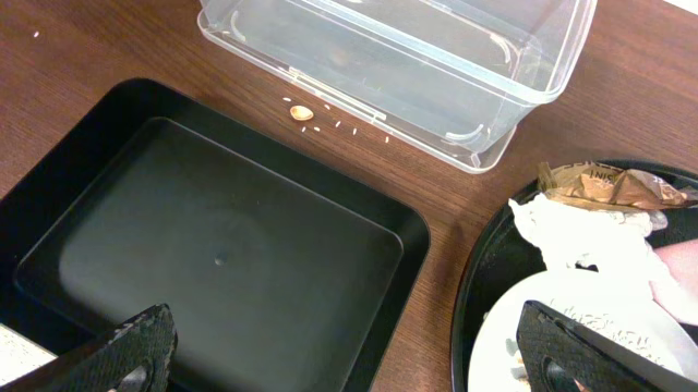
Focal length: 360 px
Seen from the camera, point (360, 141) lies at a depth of 0.32 m.
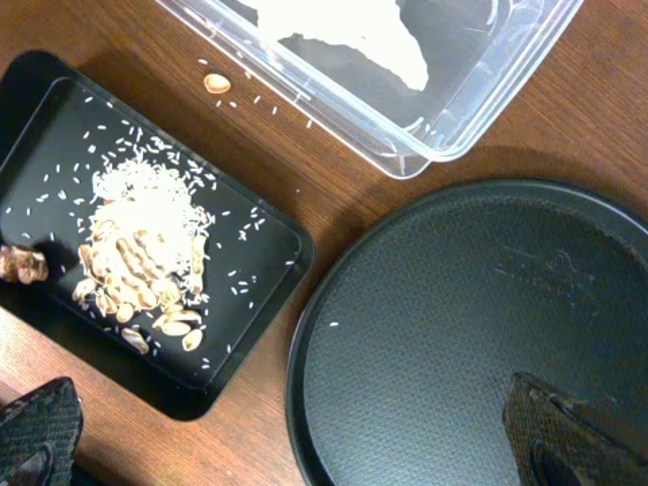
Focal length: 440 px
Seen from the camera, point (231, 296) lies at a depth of 0.37 m.
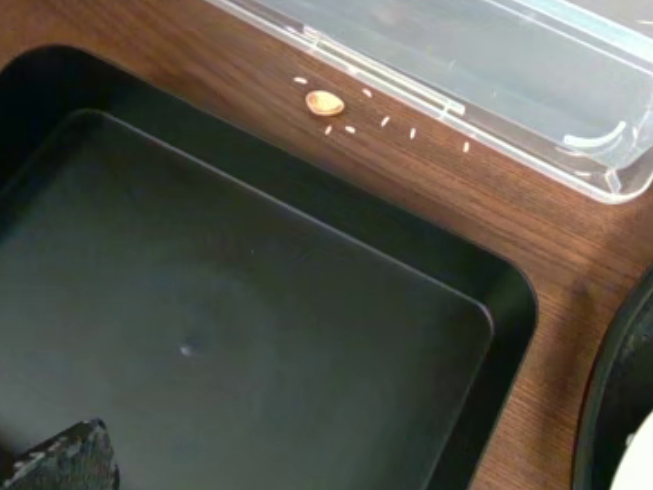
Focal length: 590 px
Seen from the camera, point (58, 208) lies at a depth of 0.31 m.
